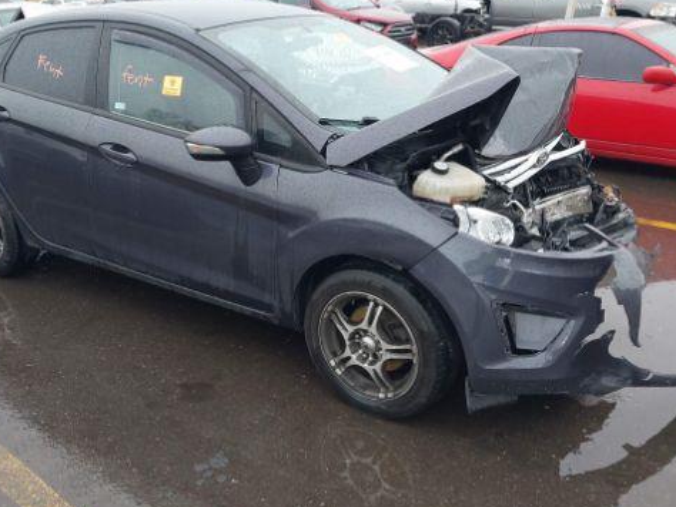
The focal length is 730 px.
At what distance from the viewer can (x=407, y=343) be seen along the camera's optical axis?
3099mm

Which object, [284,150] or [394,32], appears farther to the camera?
[394,32]

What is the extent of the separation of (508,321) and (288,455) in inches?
41.5

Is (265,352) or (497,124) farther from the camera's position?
(265,352)

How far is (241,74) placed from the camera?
10.8 ft

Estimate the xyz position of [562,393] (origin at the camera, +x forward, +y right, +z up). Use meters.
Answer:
(3.07, 0.93, -0.58)

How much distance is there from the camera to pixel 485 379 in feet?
9.55

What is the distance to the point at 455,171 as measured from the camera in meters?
3.07

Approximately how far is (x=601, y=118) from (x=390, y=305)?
4342 mm

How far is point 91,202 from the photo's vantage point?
3.85 meters

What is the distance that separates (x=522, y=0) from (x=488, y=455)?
1461 cm

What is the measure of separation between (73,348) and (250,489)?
155cm

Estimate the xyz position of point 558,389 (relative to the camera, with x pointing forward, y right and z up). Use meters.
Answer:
(2.92, 0.86, -0.53)

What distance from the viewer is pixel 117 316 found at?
13.8ft

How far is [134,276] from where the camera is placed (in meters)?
3.91

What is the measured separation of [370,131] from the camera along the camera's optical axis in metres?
3.02

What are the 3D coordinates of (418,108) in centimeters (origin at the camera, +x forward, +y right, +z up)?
(296, 33, 59)

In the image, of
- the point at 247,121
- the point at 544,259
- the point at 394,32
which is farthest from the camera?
the point at 394,32

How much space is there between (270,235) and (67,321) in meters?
1.61

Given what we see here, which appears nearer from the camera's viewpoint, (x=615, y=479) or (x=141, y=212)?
(x=615, y=479)

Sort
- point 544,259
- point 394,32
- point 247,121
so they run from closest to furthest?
point 544,259 → point 247,121 → point 394,32

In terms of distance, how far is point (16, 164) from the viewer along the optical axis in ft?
13.5

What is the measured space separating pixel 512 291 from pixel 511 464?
0.73 meters
